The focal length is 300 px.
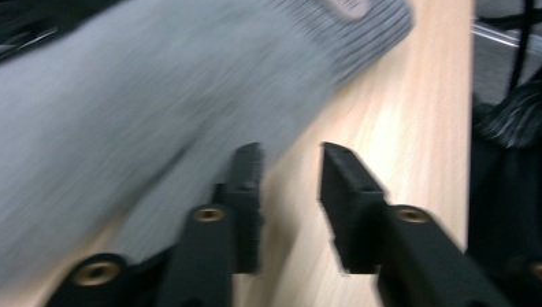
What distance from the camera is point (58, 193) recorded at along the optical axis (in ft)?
0.292

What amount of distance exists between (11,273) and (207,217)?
0.067 metres

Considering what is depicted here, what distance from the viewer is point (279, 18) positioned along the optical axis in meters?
0.129

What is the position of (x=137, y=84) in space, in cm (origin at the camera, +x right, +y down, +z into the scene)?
(-4.6, -2.4, 10.1)

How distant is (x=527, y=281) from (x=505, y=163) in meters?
0.223

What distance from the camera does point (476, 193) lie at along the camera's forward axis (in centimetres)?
22.8

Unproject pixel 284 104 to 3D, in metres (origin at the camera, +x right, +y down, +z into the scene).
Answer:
(0.005, -0.019, 0.118)

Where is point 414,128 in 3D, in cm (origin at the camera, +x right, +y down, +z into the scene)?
(7.4, -1.3, 15.4)

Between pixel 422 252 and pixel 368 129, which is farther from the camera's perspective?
pixel 368 129

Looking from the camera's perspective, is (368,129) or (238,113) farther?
(368,129)

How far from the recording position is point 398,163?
14.6cm

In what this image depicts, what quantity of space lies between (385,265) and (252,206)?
0.035 meters

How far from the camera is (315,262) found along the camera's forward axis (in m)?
0.124

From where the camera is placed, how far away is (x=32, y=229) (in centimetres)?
8.6

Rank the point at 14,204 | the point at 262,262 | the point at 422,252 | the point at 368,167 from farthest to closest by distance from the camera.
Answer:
the point at 368,167 → the point at 262,262 → the point at 14,204 → the point at 422,252

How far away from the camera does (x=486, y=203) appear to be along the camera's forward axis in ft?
0.729

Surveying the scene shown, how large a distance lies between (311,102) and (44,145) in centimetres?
9.7

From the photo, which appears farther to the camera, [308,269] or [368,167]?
[368,167]

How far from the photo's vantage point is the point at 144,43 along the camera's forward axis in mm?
108

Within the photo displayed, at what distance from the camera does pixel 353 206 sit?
0.076m

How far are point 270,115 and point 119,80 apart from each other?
0.179 ft

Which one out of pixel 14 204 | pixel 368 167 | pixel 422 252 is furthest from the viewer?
pixel 368 167

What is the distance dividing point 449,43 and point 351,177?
0.151 metres
